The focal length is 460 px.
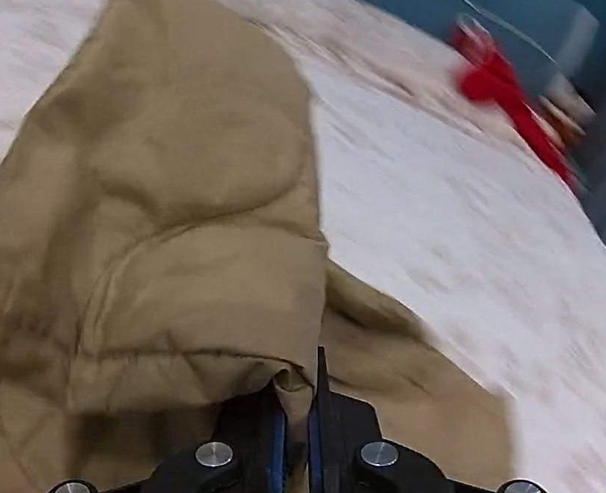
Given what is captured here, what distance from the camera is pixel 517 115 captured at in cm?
137.2

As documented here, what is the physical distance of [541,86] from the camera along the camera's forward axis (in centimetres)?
164.1

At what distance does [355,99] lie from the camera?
1.026 m

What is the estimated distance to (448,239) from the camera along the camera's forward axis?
732mm

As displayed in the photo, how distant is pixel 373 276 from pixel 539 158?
1.142 meters

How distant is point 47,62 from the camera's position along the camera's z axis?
1.967 ft

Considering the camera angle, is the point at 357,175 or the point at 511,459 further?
the point at 357,175

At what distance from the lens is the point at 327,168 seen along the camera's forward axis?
719 millimetres

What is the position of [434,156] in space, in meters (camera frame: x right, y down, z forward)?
(0.289, -0.199, 0.979)

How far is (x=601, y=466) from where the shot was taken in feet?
1.604

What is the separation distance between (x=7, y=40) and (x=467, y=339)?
2.774 ft

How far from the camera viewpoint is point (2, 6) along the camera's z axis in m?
0.678

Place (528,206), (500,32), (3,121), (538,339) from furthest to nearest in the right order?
(500,32), (528,206), (538,339), (3,121)

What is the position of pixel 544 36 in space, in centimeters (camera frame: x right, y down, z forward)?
(97.0, -84.3, 153.3)

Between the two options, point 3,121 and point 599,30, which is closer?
point 3,121

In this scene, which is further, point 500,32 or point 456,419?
point 500,32

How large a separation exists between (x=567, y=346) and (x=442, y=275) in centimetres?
27.1

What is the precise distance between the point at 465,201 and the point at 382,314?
532 millimetres

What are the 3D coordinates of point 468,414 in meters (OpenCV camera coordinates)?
(0.163, 0.165, 0.414)

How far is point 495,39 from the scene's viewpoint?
4.953 feet

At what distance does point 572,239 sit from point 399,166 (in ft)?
1.881

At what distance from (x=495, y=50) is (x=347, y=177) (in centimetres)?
106.7

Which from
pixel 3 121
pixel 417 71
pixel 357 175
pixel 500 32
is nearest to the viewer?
pixel 3 121
